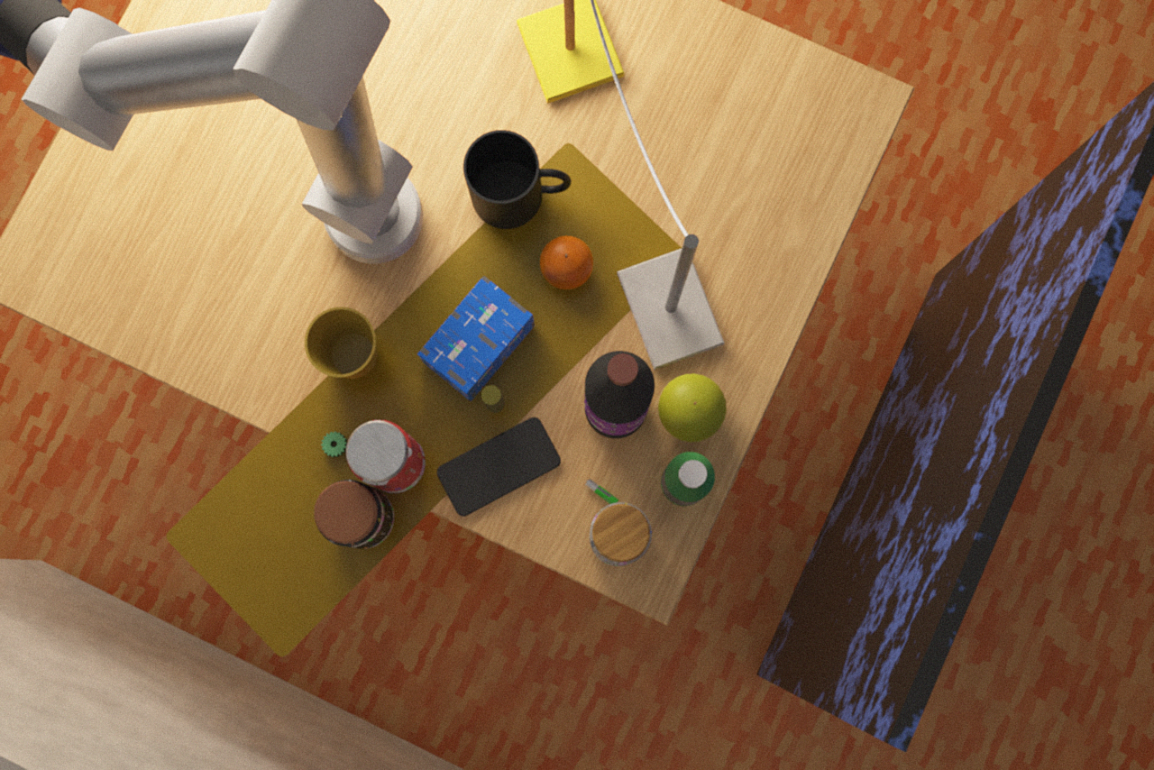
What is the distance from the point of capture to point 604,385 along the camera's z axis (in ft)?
4.62

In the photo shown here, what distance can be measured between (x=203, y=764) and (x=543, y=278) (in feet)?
2.25

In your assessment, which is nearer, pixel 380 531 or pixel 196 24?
pixel 196 24

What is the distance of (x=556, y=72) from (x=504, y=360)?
0.37 metres

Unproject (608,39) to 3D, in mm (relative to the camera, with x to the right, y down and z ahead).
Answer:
(39, -434, 1691)

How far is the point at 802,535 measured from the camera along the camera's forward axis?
2286mm

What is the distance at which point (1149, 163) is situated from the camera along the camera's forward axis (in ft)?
4.47

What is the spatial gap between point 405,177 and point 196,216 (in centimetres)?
31.0

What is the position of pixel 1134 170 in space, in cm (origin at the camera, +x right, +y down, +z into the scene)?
(56.4, -21.7, 136.3)

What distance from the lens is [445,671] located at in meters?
2.26

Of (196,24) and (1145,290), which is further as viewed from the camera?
(1145,290)

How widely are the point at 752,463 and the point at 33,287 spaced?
1.19 metres

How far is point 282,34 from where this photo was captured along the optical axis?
105.2cm

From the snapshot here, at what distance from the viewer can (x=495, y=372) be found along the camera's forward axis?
5.393ft

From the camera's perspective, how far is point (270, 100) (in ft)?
3.66

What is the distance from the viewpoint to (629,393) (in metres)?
1.41

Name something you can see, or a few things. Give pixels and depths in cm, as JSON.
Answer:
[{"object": "cup", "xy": [341, 343], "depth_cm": 164.6}, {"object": "phone", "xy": [499, 466], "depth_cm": 161.9}]

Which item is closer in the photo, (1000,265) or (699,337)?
(699,337)
